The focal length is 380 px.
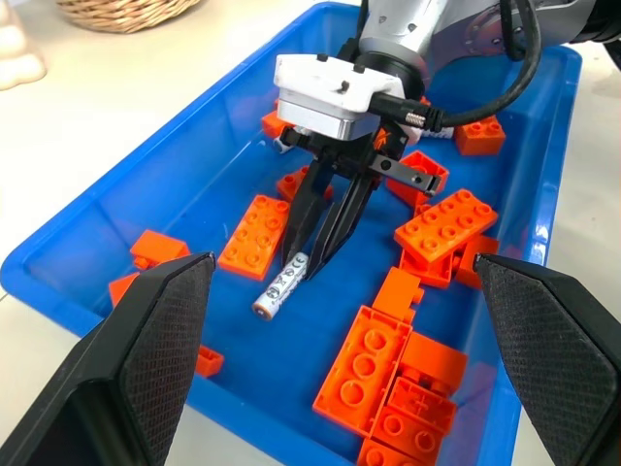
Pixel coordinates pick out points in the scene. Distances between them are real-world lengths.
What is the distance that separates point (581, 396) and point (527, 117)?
1.055 ft

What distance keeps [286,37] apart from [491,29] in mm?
169

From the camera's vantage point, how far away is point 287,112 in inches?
7.00

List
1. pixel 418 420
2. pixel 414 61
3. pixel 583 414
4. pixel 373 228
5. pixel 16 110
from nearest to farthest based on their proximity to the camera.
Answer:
pixel 583 414 < pixel 418 420 < pixel 414 61 < pixel 373 228 < pixel 16 110

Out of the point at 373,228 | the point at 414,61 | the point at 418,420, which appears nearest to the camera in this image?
the point at 418,420

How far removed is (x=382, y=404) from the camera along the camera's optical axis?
6.89 inches

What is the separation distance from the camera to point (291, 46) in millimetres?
323

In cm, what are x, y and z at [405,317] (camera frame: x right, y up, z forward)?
(5.1, -4.5, 20.5)

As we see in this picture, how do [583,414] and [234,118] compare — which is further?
[234,118]

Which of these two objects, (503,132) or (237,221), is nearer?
(237,221)

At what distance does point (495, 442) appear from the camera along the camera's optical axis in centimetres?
12.7

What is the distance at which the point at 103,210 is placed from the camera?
0.680 ft

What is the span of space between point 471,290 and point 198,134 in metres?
0.201

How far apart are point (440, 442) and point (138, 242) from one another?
19.7cm

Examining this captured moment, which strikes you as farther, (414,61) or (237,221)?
(237,221)

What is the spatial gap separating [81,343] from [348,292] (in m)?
0.177

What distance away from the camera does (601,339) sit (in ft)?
0.200

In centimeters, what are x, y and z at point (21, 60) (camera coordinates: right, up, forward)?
(-28.8, 17.5, 37.4)

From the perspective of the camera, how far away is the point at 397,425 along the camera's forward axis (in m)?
0.173

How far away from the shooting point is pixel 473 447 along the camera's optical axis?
0.132 m

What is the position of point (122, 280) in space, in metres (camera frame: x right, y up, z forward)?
(-0.109, -0.026, 0.220)

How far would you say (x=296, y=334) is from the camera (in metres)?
0.213

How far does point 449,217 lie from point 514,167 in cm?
9.6
